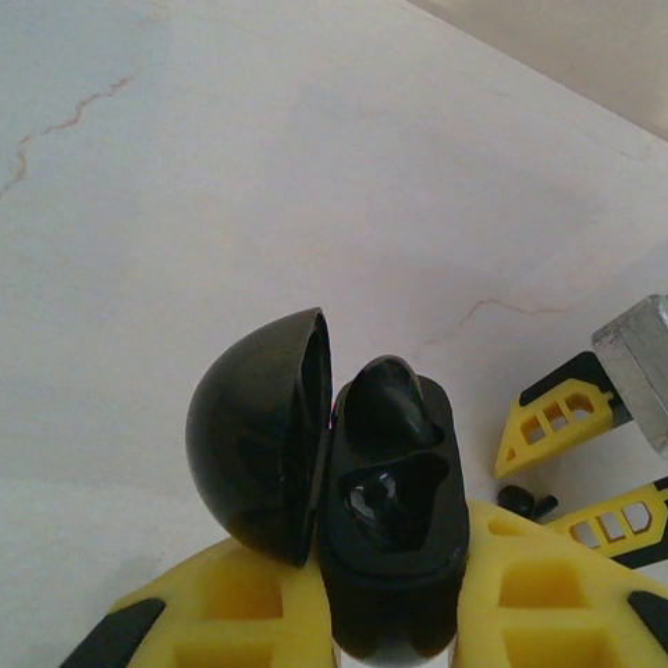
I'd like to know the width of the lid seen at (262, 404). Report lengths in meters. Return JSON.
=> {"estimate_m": 0.022}
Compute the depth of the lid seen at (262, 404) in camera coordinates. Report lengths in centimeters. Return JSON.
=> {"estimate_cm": 7.1}
